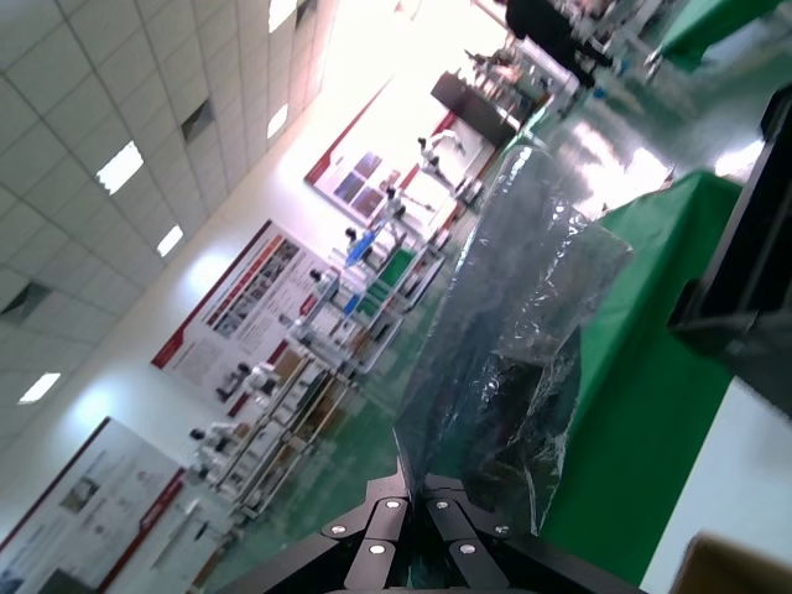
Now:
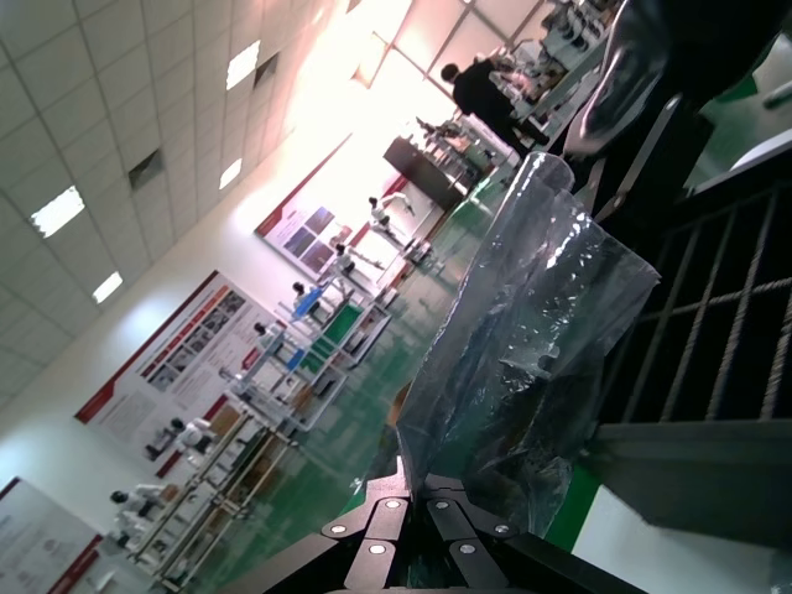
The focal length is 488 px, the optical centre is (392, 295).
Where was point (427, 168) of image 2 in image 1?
[477, 104]
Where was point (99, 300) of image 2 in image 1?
[163, 253]
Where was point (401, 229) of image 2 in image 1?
[451, 169]
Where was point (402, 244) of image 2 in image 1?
[453, 184]
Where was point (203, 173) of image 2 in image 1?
[251, 122]
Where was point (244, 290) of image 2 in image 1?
[297, 238]
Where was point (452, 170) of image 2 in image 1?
[503, 103]
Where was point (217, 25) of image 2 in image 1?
out of view
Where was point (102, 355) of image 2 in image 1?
[169, 306]
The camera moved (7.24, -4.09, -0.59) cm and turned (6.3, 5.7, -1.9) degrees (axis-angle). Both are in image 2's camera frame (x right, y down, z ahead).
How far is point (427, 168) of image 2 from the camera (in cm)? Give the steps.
Match in image 1: (477, 104)
Lens distortion: small
With the camera's turn undone = (477, 104) rotated by (-6.3, -5.7, 1.9) degrees = (431, 167)
Shift in x = 431 - 427 = 4 px, too small to triangulate
Depth by eye ~ 903.1 cm
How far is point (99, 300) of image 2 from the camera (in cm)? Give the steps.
Match in image 1: (163, 253)
Lens distortion: small
With the camera's turn undone = (163, 253) rotated by (-6.3, -5.7, 1.9) degrees = (103, 297)
Shift in x = 103 - 99 = 4 px, too small to triangulate
Depth by eye ~ 741.8 cm
